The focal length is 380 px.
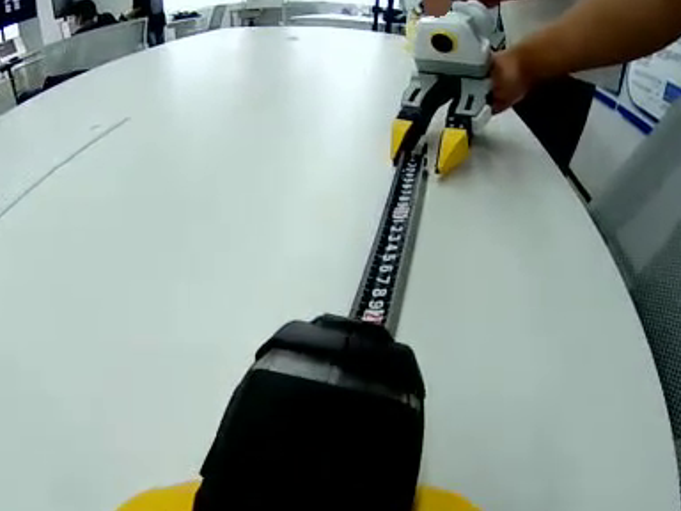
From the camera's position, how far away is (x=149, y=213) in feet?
0.84

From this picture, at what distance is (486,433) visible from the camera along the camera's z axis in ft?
0.48

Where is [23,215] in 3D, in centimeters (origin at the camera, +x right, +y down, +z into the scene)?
(-28.9, -5.2, 25.6)

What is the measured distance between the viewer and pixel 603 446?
0.461 feet

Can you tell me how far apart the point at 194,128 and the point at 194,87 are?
0.23 m

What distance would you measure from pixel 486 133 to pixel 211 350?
0.45 m

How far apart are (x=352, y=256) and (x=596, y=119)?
2.51m

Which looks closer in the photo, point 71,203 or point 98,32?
point 71,203

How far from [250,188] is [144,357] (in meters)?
0.16

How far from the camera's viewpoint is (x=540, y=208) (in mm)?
317

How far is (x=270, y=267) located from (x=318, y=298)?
0.125ft

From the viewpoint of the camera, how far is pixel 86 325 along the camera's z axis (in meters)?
0.17

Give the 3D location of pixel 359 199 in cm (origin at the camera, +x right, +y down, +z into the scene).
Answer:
(1.4, -4.3, 28.6)

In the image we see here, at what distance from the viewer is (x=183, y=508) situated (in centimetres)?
7.4

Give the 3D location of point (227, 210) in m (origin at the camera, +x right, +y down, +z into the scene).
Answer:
(-0.081, -0.034, 0.262)

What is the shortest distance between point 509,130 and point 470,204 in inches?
11.40

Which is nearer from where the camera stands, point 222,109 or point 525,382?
point 525,382

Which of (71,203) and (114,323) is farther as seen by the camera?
(71,203)

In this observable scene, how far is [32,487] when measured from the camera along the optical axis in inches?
3.86

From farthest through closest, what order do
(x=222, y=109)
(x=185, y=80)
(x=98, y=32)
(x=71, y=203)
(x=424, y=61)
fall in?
(x=98, y=32) > (x=185, y=80) > (x=222, y=109) > (x=424, y=61) > (x=71, y=203)

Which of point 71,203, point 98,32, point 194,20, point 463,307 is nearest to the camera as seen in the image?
point 463,307

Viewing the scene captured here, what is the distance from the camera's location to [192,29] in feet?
14.66

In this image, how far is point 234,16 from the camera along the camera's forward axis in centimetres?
461.5
